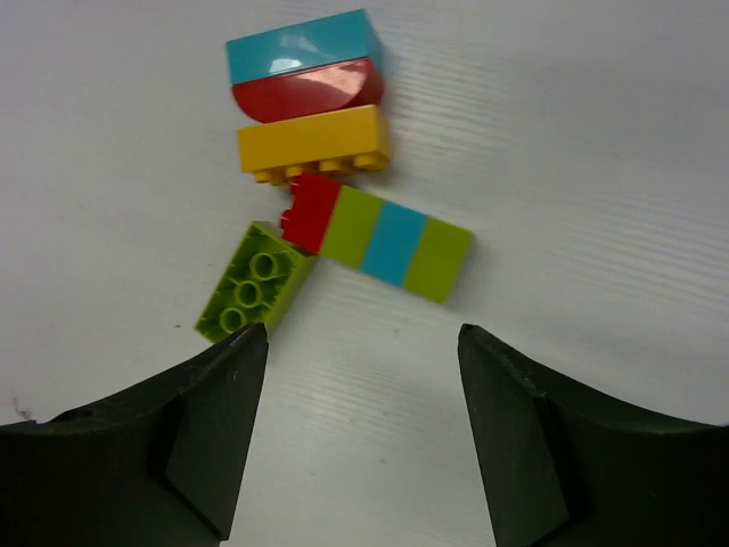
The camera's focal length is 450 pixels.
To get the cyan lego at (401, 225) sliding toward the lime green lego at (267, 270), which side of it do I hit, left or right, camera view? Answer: right
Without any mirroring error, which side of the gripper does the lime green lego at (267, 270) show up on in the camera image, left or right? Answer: left
